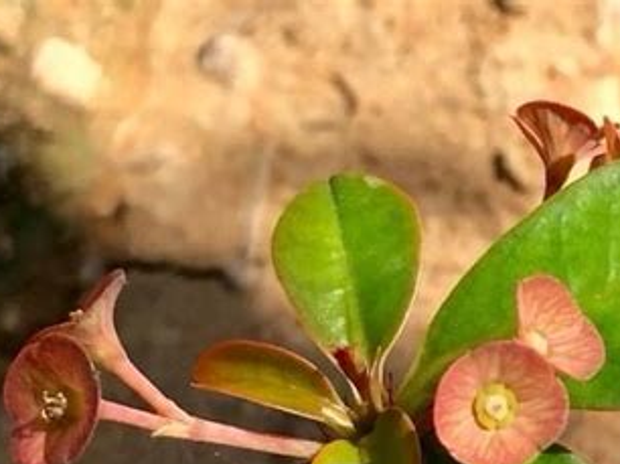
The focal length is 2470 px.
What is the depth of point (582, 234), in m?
0.217
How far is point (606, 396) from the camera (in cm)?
21.1
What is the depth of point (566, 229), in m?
0.217
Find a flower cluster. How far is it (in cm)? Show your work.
Position in the image: (80, 404)
Edges: (7, 371), (315, 444)
Span in pixels = sqrt((315 - 7)^2 + (444 - 371)^2) = 317 px
True span: about 2.6 cm
Distance from the camera = focal length * true span / span in pixels = 2470 * 2.6 / 317 = 20.3 cm
